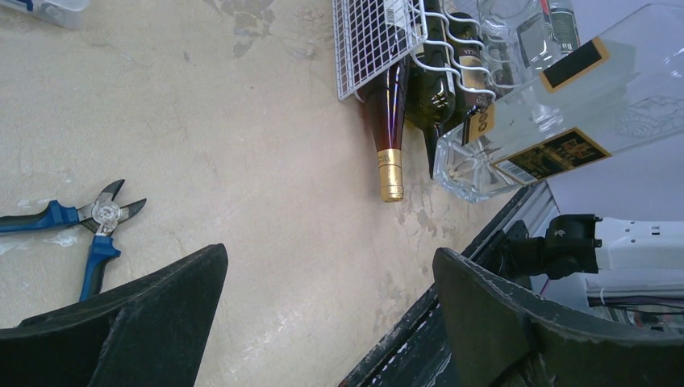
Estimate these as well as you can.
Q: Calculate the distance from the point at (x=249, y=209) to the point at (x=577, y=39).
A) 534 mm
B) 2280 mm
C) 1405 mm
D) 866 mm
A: A
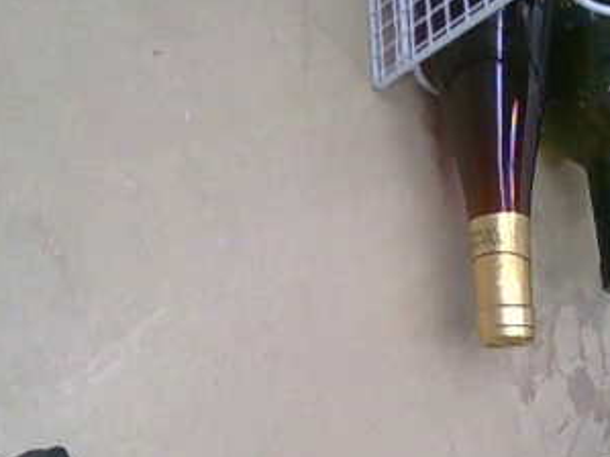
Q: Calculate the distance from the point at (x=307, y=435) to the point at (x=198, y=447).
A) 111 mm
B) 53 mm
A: B
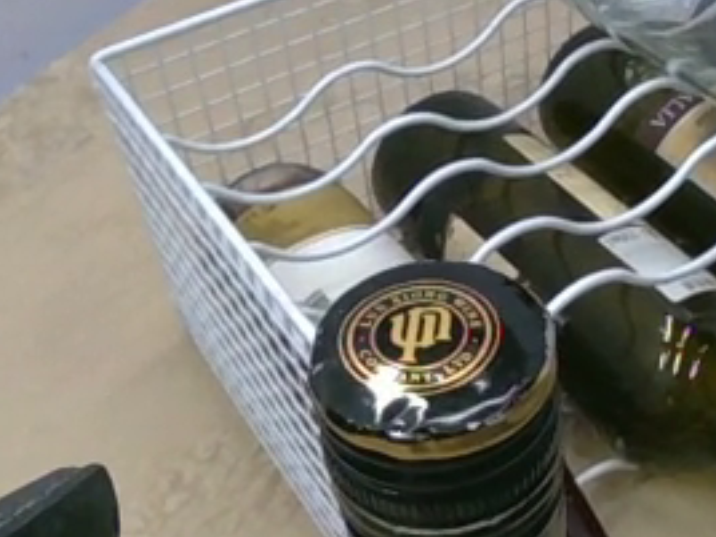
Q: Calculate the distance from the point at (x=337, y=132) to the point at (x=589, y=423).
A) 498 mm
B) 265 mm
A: B
